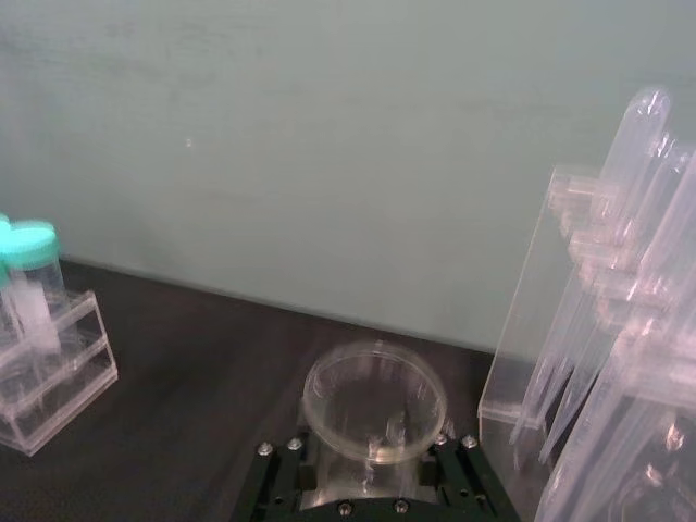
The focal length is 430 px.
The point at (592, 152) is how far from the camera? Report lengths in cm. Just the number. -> 50.7
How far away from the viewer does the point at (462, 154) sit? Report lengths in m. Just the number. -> 0.546
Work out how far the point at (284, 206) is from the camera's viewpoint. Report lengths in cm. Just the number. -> 66.5
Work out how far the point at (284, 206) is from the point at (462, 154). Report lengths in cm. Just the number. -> 27.7
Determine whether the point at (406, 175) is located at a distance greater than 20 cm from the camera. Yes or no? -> Yes.
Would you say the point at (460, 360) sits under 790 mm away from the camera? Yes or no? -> Yes.
